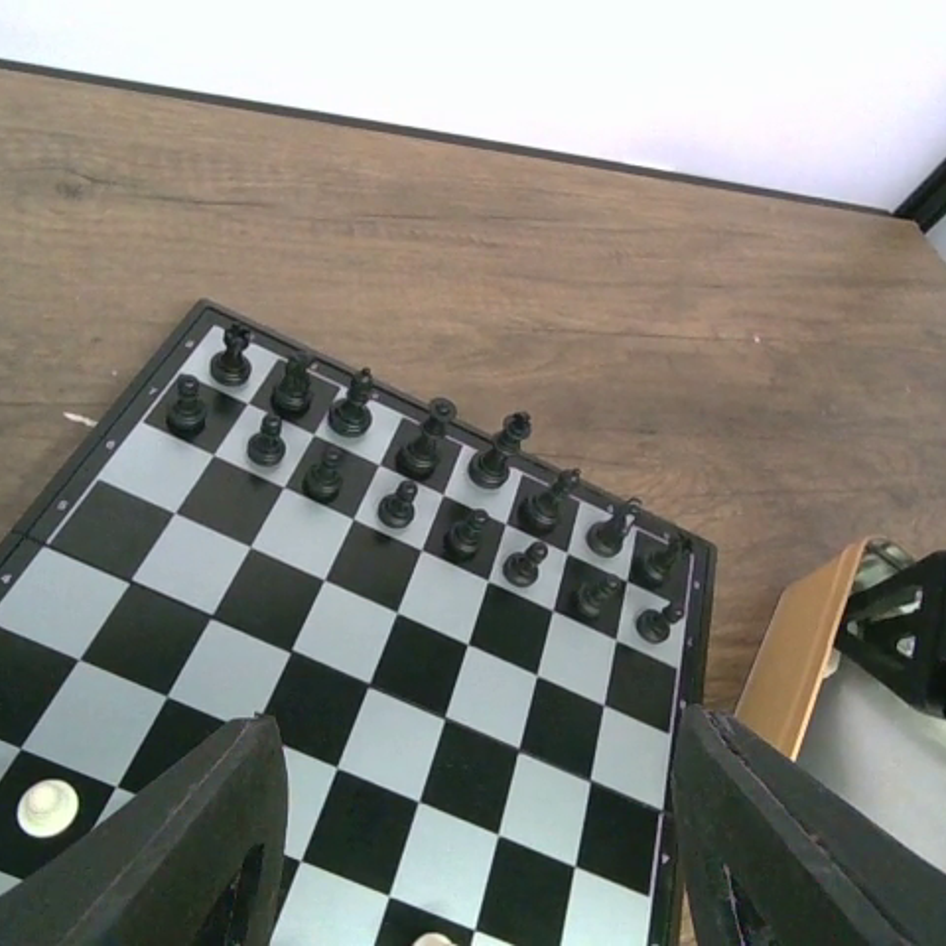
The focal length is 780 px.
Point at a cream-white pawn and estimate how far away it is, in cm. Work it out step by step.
Location: (50, 803)
Edge pixels: (48, 781), (48, 836)
Span in pixels = 836 − 781 = 55 px
Physical span ≈ 1.6 cm
Distance from the camera = focal length × physical span / span in pixels = 780 × 1.6 / 55 = 22.7 cm
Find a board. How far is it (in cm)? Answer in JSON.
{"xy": [479, 734], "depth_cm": 29.5}
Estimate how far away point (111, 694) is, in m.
0.256
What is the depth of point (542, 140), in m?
0.605
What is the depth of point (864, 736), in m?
0.380
